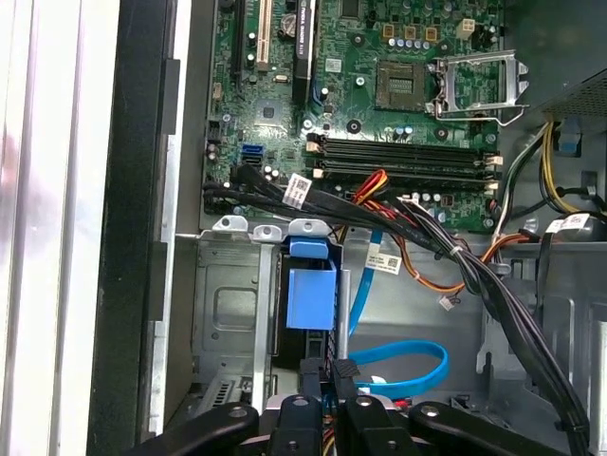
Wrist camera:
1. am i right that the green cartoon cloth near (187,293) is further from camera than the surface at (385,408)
I can't tell, because I don't see any green cartoon cloth.
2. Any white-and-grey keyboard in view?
No.
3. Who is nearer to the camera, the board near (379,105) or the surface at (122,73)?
The closer one is the surface at (122,73).
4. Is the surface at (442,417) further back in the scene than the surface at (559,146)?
No.
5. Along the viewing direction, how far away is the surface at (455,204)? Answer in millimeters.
The depth is 315mm.
